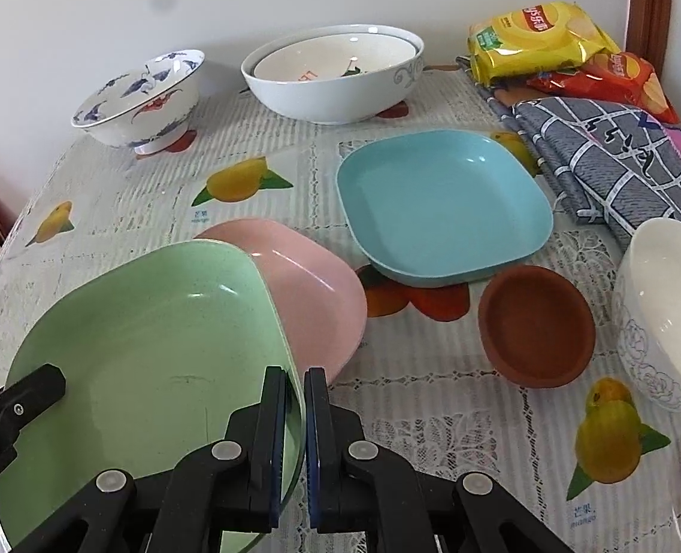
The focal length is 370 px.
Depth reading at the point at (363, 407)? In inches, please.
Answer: approximately 7.5 inches
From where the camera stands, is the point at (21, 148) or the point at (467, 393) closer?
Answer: the point at (467, 393)
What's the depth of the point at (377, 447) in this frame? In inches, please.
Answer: approximately 3.1 inches
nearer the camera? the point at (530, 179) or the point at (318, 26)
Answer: the point at (530, 179)
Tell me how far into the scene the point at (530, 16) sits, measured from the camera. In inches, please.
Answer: approximately 12.3 inches
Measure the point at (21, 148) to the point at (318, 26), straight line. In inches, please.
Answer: approximately 22.4 inches
